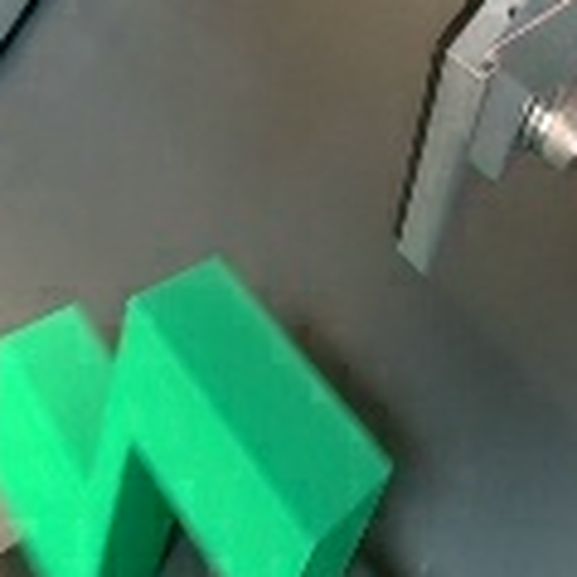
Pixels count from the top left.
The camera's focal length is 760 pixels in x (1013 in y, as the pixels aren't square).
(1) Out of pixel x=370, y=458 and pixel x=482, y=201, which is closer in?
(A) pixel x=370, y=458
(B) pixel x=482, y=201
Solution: A
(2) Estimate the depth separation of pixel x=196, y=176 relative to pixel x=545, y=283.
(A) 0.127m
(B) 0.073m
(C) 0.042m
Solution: C
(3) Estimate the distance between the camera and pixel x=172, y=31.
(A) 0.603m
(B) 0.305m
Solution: B
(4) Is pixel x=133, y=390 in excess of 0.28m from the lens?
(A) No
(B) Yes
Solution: A
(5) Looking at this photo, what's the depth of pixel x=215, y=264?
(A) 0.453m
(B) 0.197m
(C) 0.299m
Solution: B
